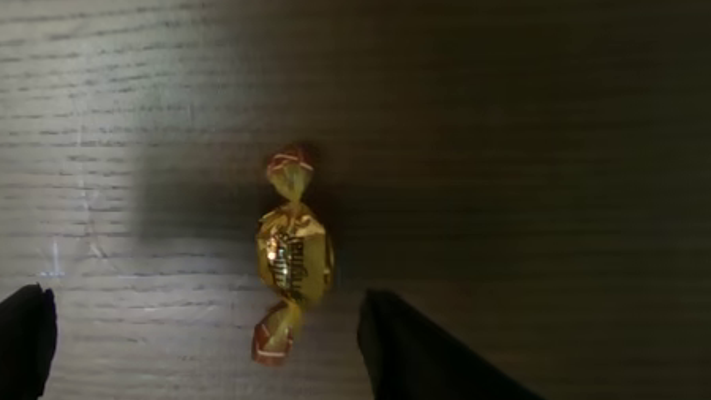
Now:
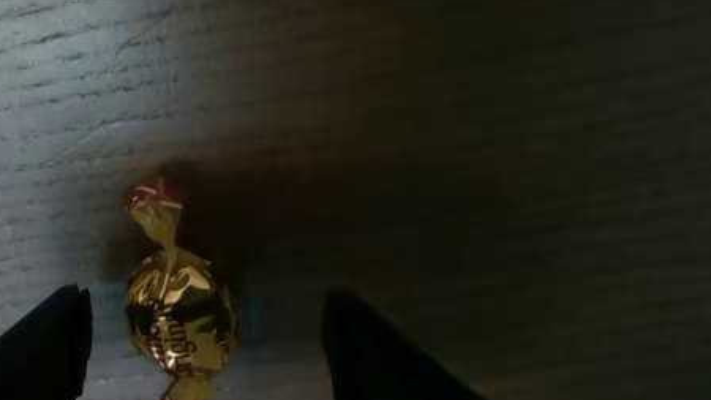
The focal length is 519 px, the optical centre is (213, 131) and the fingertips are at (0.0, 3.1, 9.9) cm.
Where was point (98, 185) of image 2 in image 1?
[242, 151]
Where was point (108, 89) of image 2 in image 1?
[263, 83]
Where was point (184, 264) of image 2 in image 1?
[305, 213]
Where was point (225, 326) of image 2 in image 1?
[328, 263]
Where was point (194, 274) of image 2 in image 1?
[312, 220]
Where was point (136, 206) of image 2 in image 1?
[273, 169]
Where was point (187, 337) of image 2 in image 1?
[303, 265]
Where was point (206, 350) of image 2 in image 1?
[313, 278]
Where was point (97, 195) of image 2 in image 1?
[240, 158]
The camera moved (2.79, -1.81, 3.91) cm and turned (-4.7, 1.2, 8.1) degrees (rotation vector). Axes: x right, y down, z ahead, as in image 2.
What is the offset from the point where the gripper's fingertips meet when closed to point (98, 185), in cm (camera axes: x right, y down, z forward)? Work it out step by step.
In image 1: (242, 151)
Lens distortion: small
With the camera's turn undone = (242, 151) rotated by (4.7, -1.2, -8.1) degrees = (231, 105)
Disparity in x = 231 - 98 = 133 px
Pixels from centre = 231 - 213 = 18 px
Depth = (focal length * move right - pixels from centre * move ahead) / disparity = (519 * 2.79 - 18 * 3.91) / 133 = (1448.01 - 70.38) / 133 = 1377.63 / 133 = 10.4 cm
Right of the camera = (x - centre x) * depth / focal length = (98 - 213) * 10.4 / 519 = -2.3 cm
Down from the camera = (y - centre y) * depth / focal length = (185 - 131) * 10.4 / 519 = 1.1 cm
Offset = (right, down, depth) - fingertips = (-2.3, 1.1, 10.4) - (0.0, 3.1, 9.9) = (-2.3, -2.0, 0.5) cm
Would the fingertips close on that exact spot? maybe
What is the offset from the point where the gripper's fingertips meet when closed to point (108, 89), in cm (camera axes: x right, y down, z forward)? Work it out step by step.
In image 1: (263, 83)
Lens distortion: small
With the camera's turn undone = (263, 83) rotated by (4.7, -1.2, -8.1) degrees = (242, 34)
Disparity in x = 242 - 108 = 134 px
Pixels from centre = 242 - 213 = 29 px
Depth = (focal length * move right - pixels from centre * move ahead) / disparity = (519 * 2.79 - 29 * 3.91) / 134 = (1448.01 - 113.39) / 134 = 1334.62 / 134 = 10.0 cm
Right of the camera = (x - centre x) * depth / focal length = (108 - 213) * 10.0 / 519 = -2.0 cm
Down from the camera = (y - centre y) * depth / focal length = (89 - 131) * 10.0 / 519 = -0.8 cm
Offset = (right, down, depth) - fingertips = (-2.0, -0.8, 10.0) - (0.0, 3.1, 9.9) = (-2.0, -3.9, 0.1) cm
Would the fingertips close on that exact spot? no
